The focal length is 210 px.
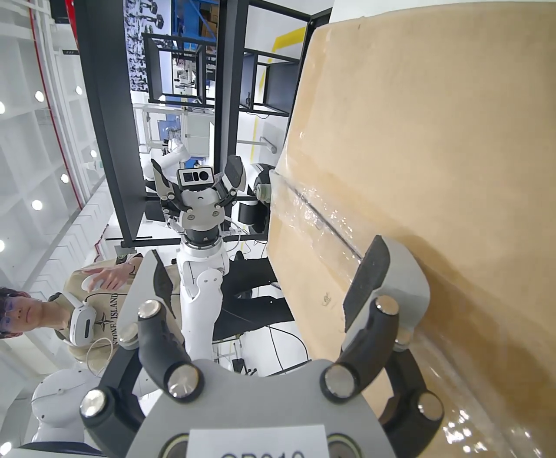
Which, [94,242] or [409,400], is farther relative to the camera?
[94,242]

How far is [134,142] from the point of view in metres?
0.715

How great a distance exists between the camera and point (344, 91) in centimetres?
12.7

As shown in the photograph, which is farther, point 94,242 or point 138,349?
point 94,242

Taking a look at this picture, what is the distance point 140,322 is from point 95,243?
19.341ft

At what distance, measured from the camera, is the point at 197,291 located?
43.4 cm

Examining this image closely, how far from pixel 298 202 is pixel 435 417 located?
16.1 cm

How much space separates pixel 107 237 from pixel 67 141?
2.159 m

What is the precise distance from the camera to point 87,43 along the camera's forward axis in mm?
394

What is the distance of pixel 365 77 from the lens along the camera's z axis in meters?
0.110

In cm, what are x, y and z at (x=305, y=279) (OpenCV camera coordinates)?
(3.2, 4.8, 19.6)

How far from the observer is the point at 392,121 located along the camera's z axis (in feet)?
0.322

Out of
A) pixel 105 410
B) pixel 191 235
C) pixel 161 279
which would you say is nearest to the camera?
pixel 105 410

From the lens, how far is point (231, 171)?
1.048ft

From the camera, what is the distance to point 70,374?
40.1 cm

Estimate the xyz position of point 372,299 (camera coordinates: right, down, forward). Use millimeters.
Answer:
(36, 25, 75)

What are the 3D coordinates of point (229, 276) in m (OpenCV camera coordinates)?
(-0.177, 0.205, 0.896)

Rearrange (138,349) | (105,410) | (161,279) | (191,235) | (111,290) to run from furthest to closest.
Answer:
(111,290), (191,235), (161,279), (138,349), (105,410)

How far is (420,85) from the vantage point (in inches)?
3.25

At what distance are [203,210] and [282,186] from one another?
0.558ft

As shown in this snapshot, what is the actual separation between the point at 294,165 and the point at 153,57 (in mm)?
1434

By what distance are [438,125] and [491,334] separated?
0.264 ft
